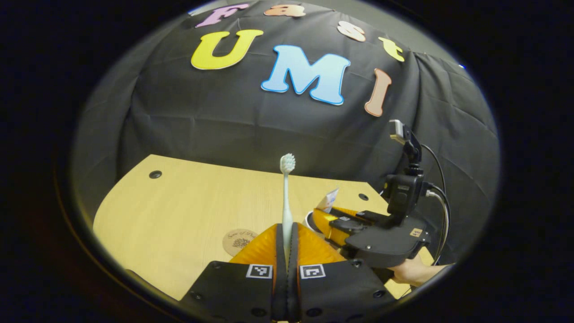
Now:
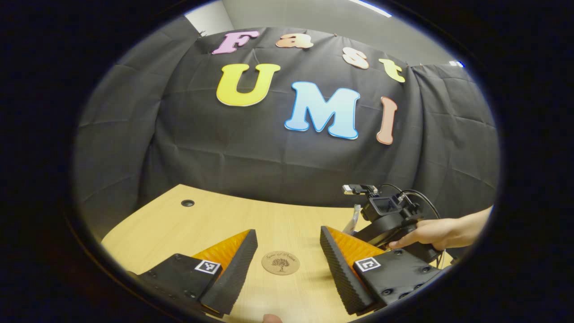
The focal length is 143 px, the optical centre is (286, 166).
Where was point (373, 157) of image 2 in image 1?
[358, 127]
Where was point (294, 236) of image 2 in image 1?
[262, 209]
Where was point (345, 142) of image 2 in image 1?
[328, 107]
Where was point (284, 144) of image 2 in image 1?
[259, 105]
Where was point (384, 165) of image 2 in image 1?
[370, 137]
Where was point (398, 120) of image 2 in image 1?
[391, 95]
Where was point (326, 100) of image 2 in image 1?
[311, 64]
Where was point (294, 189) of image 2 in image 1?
[269, 155]
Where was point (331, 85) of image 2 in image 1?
[319, 50]
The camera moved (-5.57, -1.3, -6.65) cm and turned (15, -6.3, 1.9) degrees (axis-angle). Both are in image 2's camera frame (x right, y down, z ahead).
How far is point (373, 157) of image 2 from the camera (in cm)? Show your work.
In image 1: (358, 127)
Lens distortion: too large to triangulate
Depth by eye ≈ 83.6 cm
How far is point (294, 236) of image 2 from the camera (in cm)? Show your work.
In image 1: (262, 209)
Lens distortion: too large to triangulate
Depth by eye ≈ 46.6 cm
